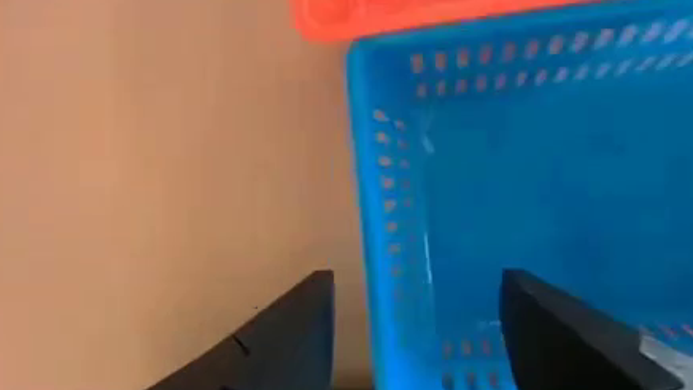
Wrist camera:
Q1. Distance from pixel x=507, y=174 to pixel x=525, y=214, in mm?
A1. about 16 mm

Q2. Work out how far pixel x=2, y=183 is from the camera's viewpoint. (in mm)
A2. about 231 mm

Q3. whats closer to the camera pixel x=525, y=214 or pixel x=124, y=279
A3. pixel x=525, y=214

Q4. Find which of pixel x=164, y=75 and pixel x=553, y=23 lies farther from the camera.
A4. pixel x=164, y=75

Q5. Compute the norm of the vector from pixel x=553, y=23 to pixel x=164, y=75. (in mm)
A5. about 151 mm

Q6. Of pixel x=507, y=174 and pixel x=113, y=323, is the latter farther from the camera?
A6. yes

